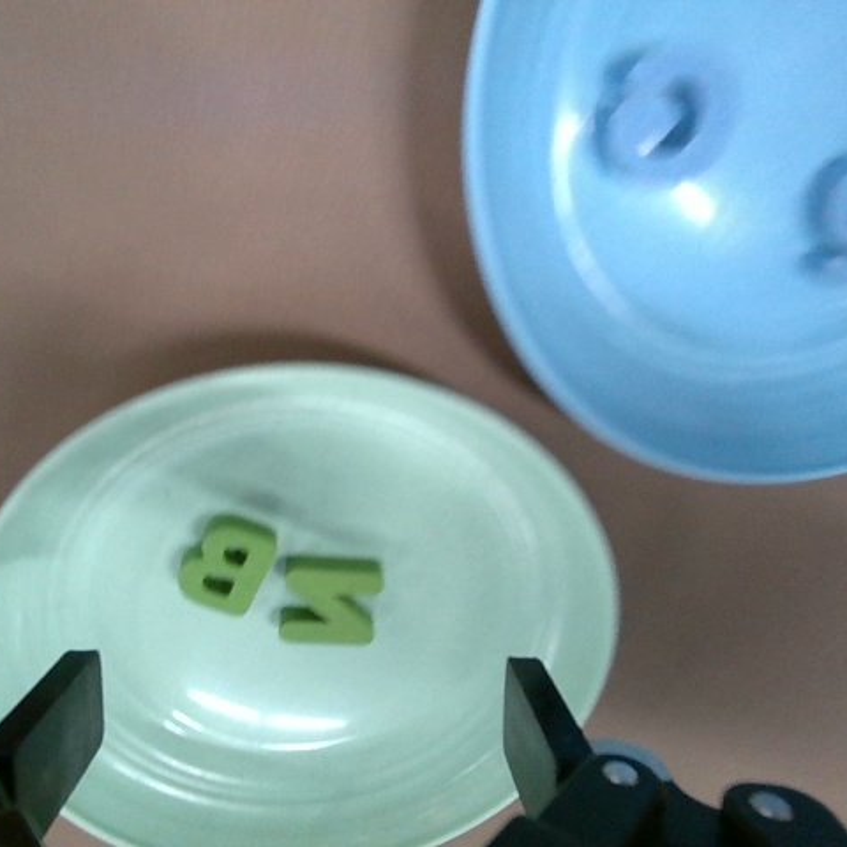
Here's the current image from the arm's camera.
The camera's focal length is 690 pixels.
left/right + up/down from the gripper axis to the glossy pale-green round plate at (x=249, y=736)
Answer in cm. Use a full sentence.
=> The alignment correction needed for the glossy pale-green round plate at (x=249, y=736) in the tool frame is 2.4 cm to the left and 5.1 cm down.
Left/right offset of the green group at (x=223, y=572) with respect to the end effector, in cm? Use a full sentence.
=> The left/right displacement of the green group at (x=223, y=572) relative to the tool tip is 2.6 cm to the left.
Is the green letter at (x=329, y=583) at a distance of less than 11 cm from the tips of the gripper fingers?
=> yes
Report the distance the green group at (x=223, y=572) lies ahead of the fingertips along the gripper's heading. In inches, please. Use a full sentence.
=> The approach depth from the fingertips to the green group at (x=223, y=572) is about 1.5 in.
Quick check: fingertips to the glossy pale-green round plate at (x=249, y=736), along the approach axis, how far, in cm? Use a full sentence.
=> The along-axis distance from the fingertips to the glossy pale-green round plate at (x=249, y=736) works out to 7.0 cm.
